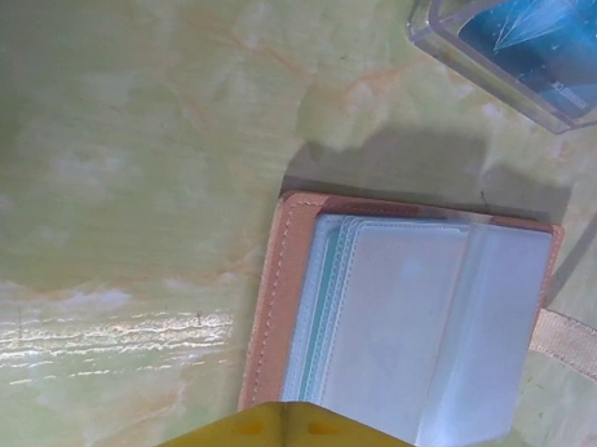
Depth-wise, of the blue card at (551,20) and the point at (482,184), the nearer is the blue card at (551,20).
The picture puts the point at (124,26) at a depth of 11 cm.
Straight-line distance, the point at (482,184) to the blue card at (551,20): 6 cm.
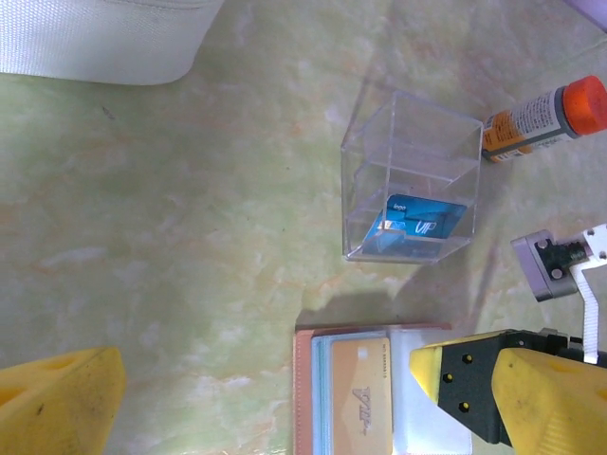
Depth-wise, of the bottle at (541,114) and the box at (95,39), the nearer is the box.
The picture puts the point at (271,263) at a depth of 27 cm.
Straight-line distance, the box at (95,39) to the point at (348,337): 24 cm.
